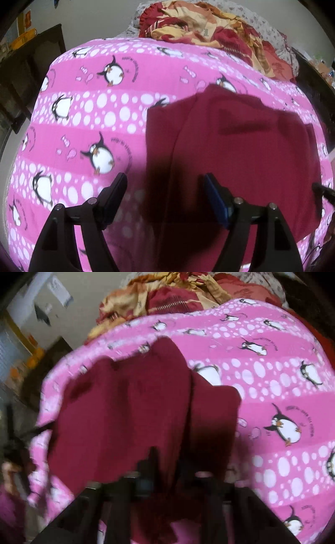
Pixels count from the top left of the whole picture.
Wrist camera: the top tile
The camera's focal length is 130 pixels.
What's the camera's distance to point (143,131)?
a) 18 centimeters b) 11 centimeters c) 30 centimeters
a
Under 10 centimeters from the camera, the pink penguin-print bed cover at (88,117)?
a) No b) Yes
a
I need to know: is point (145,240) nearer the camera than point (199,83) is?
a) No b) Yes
b
